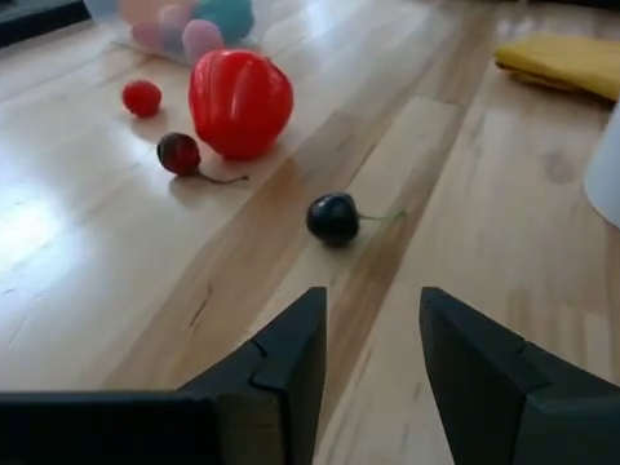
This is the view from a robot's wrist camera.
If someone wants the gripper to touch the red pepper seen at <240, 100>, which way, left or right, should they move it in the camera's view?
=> left
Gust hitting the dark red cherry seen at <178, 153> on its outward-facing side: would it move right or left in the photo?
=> right
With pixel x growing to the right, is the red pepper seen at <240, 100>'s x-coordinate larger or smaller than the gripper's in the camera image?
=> smaller
